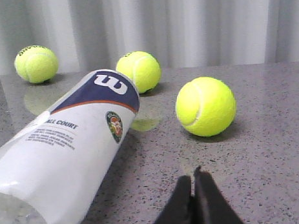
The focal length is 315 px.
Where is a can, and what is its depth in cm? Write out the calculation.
Position in the image: (56, 170)
Edge pixels: (6, 142), (97, 189)
Span in pixels = sqrt((97 - 6)**2 + (189 - 142)**2) = 102 px
Physical span ~ 6.6 cm
Distance = focal length * physical span / span in pixels = 315 * 6.6 / 102 = 20.4 cm
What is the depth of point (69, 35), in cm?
60.9
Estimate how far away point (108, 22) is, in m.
0.63
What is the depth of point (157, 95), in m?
0.48
